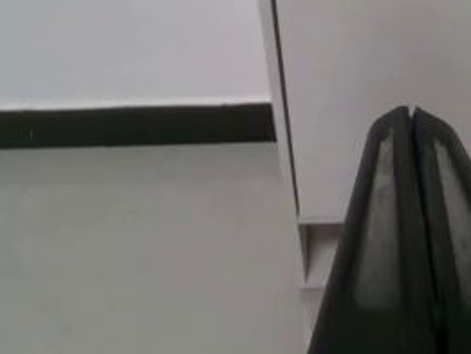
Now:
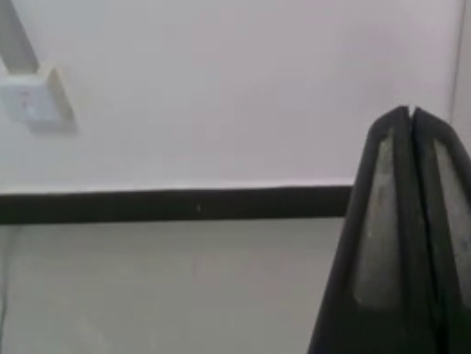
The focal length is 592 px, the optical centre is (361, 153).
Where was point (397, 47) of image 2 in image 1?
out of view
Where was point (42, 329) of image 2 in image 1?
out of view
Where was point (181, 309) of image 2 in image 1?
out of view
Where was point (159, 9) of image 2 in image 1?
out of view
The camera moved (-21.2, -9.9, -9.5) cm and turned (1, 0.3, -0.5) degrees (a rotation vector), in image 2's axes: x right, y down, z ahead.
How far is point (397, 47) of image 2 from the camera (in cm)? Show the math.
Match in image 1: out of view, so can't triangulate
Depth by eye ≈ 72.5 cm
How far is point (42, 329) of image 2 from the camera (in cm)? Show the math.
Match in image 1: out of view, so can't triangulate
Depth by eye ≈ 78.3 cm
